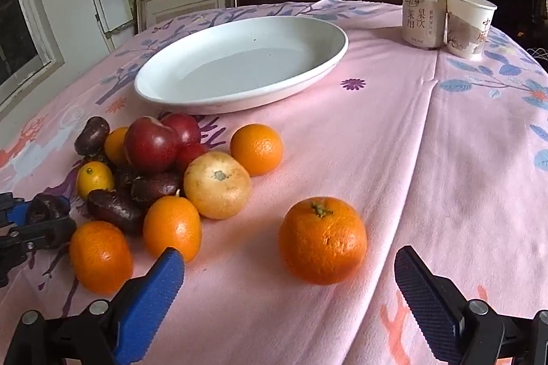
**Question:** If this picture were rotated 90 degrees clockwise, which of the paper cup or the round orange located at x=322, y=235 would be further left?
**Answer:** The round orange

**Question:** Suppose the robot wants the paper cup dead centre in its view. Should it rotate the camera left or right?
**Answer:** Right

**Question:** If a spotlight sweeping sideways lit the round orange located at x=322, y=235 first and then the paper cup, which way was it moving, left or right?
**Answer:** Right

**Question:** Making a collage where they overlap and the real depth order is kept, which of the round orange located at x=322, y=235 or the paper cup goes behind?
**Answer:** The paper cup

